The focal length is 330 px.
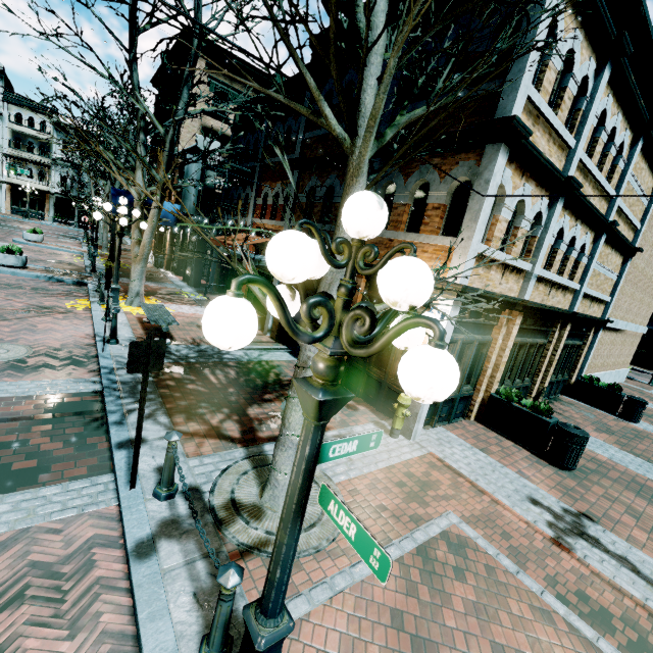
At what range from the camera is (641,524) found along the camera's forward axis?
19.3ft

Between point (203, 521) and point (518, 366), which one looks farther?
point (518, 366)

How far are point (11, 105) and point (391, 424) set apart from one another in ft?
167

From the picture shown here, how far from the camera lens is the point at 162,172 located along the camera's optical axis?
1062cm

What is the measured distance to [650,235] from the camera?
13945mm

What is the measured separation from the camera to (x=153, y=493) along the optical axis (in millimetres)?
4066

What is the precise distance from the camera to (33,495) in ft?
12.7

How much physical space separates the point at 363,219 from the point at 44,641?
13.3ft

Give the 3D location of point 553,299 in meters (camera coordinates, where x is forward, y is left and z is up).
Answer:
(9.62, -6.69, 0.80)

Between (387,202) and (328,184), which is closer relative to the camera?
(387,202)

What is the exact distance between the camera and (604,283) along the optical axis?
12.0 metres

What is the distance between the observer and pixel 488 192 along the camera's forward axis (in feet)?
19.2

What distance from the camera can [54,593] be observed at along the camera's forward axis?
2971 mm

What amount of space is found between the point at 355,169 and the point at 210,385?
18.6 feet

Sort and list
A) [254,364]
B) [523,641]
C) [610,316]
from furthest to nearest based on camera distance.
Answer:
[610,316] > [254,364] > [523,641]

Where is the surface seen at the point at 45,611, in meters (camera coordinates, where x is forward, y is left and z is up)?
(2.83, 2.43, -2.47)

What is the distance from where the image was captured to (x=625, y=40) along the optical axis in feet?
22.2

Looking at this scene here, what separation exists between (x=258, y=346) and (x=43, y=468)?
267 inches

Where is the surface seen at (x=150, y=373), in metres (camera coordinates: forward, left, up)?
(7.21, 3.89, -1.05)

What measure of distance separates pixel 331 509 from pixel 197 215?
1860 centimetres

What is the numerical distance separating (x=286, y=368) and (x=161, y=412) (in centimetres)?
399

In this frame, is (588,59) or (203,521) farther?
(588,59)

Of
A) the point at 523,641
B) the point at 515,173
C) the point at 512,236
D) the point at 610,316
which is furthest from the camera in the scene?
the point at 610,316
